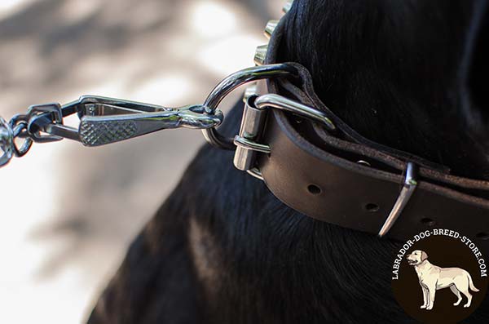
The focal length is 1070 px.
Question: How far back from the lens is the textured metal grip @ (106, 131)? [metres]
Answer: approx. 0.525 m

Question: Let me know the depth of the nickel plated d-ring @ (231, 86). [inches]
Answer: approx. 21.3 in

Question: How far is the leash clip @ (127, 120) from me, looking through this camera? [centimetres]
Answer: approx. 52.5 cm

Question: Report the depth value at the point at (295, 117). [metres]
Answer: approx. 0.536 m

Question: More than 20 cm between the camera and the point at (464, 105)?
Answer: yes

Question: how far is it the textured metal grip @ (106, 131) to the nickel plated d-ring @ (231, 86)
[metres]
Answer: approx. 0.067 m

